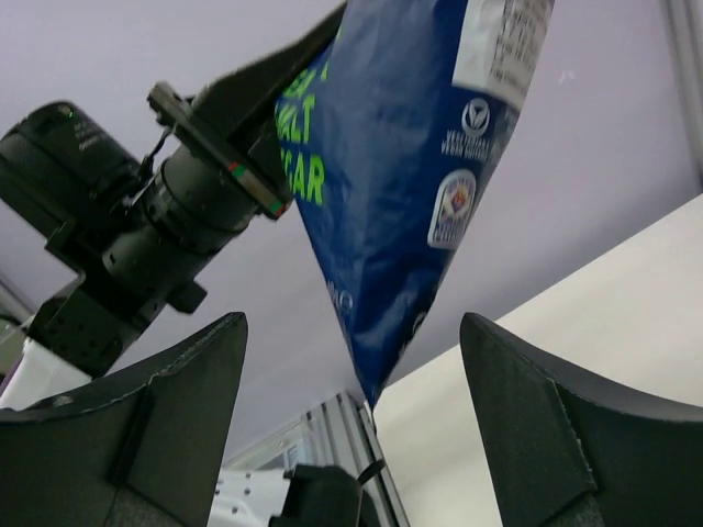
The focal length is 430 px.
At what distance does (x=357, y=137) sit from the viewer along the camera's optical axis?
110 mm

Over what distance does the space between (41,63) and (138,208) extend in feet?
1.363

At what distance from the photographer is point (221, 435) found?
4.85 inches

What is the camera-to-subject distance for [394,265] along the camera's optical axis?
10.8cm

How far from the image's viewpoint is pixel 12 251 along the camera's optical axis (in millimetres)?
570

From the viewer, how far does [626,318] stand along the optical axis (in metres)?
0.566

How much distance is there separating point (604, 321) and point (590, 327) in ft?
0.067

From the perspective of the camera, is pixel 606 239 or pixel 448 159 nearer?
pixel 448 159

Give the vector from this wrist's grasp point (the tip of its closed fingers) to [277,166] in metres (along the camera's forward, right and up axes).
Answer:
(0.044, -0.034, 0.065)

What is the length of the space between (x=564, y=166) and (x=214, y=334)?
698 millimetres

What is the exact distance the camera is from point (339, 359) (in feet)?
2.351

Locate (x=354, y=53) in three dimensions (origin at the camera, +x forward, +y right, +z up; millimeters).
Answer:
(111, 0, 56)

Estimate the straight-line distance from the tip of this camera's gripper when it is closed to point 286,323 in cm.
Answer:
54.0

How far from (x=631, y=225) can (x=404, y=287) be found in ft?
2.605

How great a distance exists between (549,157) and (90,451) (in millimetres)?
729

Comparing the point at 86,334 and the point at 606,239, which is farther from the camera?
the point at 606,239

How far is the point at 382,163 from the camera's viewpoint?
106 millimetres

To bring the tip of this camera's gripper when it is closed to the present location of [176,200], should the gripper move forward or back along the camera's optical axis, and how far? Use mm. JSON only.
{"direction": "forward", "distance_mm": 85}

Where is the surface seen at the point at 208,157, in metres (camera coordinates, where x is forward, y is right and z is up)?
(0.197, -0.068, 0.051)

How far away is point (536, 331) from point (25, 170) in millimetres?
615

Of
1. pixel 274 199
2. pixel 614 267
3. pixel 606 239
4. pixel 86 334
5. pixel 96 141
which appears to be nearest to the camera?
pixel 274 199

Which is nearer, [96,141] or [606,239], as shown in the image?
[96,141]

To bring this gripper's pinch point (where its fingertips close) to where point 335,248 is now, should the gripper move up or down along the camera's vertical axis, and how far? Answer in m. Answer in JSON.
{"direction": "up", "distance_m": 0.025}

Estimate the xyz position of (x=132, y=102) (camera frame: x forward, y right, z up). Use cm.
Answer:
(53.5, -28.1, 20.8)

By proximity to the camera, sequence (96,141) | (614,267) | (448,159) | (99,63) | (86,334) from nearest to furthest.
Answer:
1. (448,159)
2. (96,141)
3. (86,334)
4. (99,63)
5. (614,267)

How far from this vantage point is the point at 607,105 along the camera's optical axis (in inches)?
26.17

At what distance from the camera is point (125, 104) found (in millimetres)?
535
